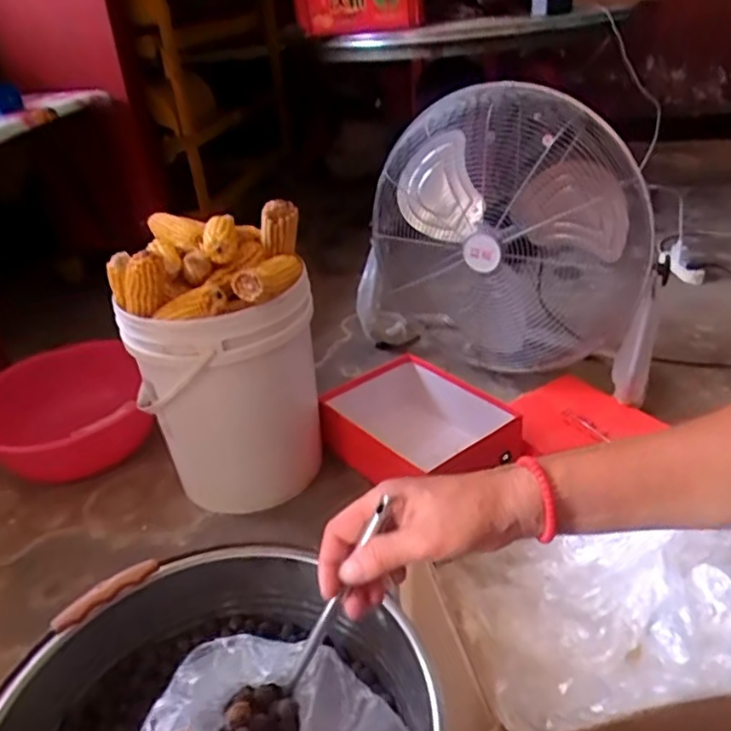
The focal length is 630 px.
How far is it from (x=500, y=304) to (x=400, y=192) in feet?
0.957

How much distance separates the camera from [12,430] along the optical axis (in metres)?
1.203

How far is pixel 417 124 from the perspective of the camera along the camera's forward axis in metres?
1.150

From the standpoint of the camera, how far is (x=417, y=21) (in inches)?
63.62

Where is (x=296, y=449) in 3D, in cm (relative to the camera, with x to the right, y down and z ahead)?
(-11.4, 13.8, 103.0)

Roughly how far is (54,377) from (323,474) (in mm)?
576

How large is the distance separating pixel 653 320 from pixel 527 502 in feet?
2.717

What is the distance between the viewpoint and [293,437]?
1017mm

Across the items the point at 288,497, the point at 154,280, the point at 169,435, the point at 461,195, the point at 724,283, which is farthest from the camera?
the point at 724,283

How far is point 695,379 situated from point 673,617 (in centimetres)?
80.1

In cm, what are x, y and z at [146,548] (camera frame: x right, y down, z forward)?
(-34.7, 29.0, 99.7)

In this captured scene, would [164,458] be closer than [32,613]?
No

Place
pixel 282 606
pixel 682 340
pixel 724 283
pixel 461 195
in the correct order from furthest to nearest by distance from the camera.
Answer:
pixel 724 283 → pixel 682 340 → pixel 461 195 → pixel 282 606

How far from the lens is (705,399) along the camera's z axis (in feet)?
3.910

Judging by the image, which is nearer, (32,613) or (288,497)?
(32,613)

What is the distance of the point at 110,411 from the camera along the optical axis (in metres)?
1.311

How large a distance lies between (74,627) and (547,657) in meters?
0.463

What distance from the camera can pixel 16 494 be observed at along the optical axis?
3.680 feet

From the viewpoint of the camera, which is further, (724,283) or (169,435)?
(724,283)

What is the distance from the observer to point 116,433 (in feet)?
3.639

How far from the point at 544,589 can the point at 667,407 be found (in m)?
0.624

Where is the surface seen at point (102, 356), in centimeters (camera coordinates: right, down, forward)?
(-53.4, -1.8, 127.5)

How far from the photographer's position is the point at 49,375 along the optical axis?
4.024 feet
